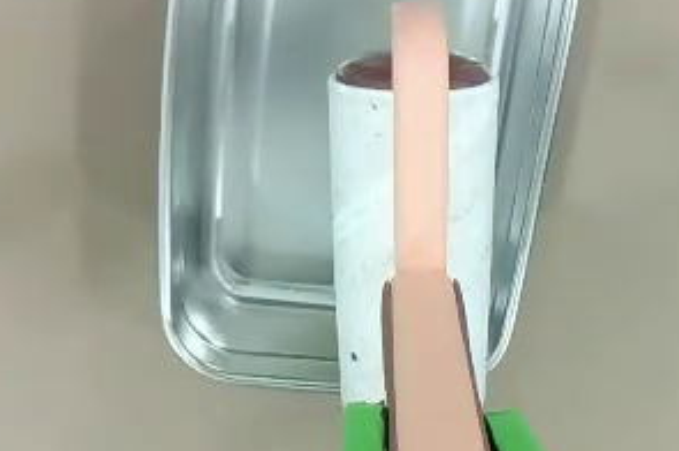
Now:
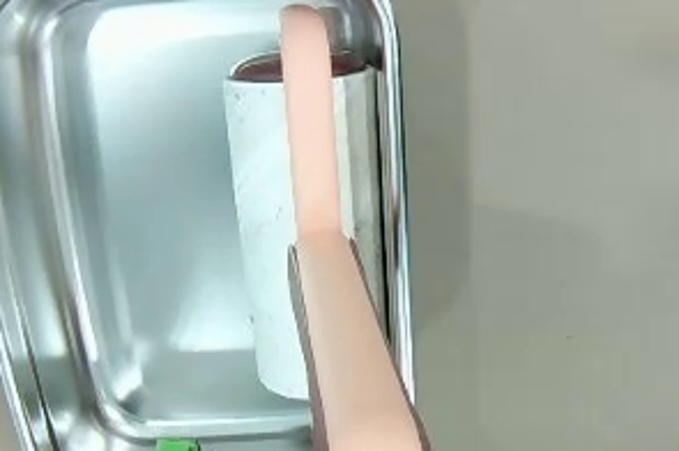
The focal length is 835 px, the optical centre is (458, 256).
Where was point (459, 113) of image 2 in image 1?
[585, 60]
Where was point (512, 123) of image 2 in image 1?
[626, 76]
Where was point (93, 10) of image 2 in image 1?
out of view
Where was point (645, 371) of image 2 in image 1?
out of view
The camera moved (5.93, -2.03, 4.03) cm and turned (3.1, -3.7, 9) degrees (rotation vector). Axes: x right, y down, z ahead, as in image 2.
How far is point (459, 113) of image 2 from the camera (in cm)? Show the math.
In image 1: (585, 60)
Lens distortion: small
With the camera's turn undone = (585, 60) rotated by (-3.1, 3.7, -9) degrees = (610, 84)
Parallax in x = 610 - 459 = 151 px
Pixels from centre = 610 - 458 = 152 px
Depth = (focal length * move right - pixels from centre * move ahead) / parallax = (835 * 5.93 - 152 * 4.03) / 151 = (4951.55 - 612.56) / 151 = 4338.99 / 151 = 28.7 cm
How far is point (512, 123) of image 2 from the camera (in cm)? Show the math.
In image 1: (626, 76)
Lens distortion: small
With the camera's turn undone = (626, 76) rotated by (-3.1, 3.7, -9) degrees = (654, 92)
Parallax in x = 654 - 512 = 142 px
Pixels from centre = 654 - 458 = 196 px
Depth = (focal length * move right - pixels from centre * move ahead) / parallax = (835 * 5.93 - 196 * 4.03) / 142 = (4951.55 - 789.88) / 142 = 4161.67 / 142 = 29.3 cm
